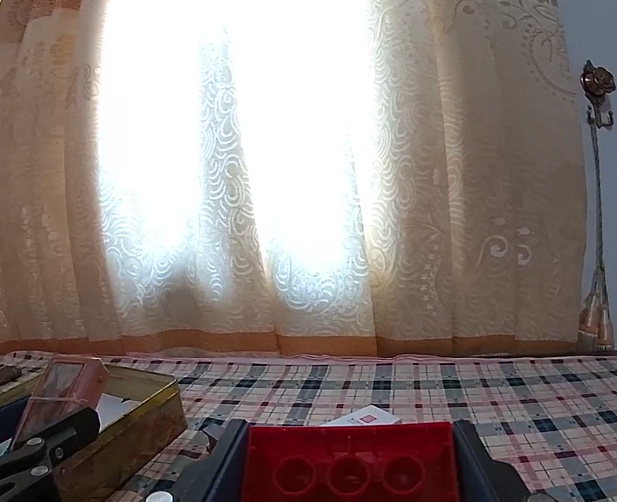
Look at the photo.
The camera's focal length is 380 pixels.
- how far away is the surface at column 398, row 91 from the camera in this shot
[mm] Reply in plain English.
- The depth of the surface at column 398, row 91 is 471 mm.
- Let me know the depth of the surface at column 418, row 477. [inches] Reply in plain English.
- The estimated depth of the surface at column 418, row 477 from the camera is 3.4 in.
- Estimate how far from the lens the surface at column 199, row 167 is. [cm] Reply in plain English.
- From the lens, the surface at column 199, row 167 is about 51.8 cm away.
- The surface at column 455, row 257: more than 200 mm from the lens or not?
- Yep.
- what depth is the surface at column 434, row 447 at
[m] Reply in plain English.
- The surface at column 434, row 447 appears at a camera distance of 0.093 m.
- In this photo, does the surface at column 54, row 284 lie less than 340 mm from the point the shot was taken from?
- Nope.
